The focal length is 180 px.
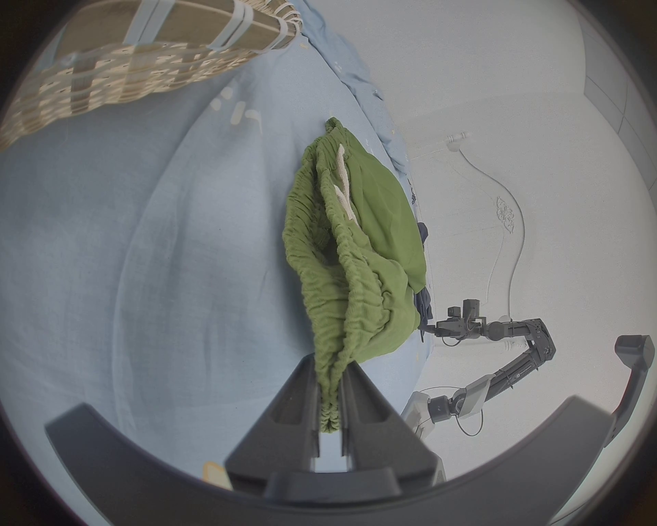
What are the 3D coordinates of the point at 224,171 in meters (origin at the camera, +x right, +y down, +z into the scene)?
(-0.064, -0.057, 0.093)

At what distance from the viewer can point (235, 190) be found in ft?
0.327

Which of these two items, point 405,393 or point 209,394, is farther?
point 405,393

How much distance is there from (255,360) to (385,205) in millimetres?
215

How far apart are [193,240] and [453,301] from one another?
3.537ft

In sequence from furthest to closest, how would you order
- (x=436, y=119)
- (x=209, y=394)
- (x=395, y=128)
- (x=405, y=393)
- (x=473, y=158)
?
(x=436, y=119) > (x=473, y=158) > (x=395, y=128) > (x=405, y=393) > (x=209, y=394)

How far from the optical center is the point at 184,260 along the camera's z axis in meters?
0.072

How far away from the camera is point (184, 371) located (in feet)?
0.202

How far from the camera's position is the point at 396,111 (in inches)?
50.04

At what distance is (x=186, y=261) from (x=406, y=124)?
6.622 ft

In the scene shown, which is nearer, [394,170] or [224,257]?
[224,257]

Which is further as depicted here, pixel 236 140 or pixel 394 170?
pixel 394 170

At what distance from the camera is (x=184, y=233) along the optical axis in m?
0.073

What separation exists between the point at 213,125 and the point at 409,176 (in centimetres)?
133.9

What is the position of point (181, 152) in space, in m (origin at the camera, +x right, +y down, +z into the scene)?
(-0.080, -0.061, 0.070)

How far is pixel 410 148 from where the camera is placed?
118.5cm

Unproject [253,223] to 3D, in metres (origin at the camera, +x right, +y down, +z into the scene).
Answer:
(-0.049, -0.026, 0.110)

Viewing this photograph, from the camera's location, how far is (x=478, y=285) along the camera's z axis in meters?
0.760

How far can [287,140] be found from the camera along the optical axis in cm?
14.8

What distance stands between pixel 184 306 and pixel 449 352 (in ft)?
3.537

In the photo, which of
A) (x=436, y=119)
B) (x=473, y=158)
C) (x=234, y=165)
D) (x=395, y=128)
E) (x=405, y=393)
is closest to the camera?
(x=234, y=165)

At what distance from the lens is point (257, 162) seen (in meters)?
0.116

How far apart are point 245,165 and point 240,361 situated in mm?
125
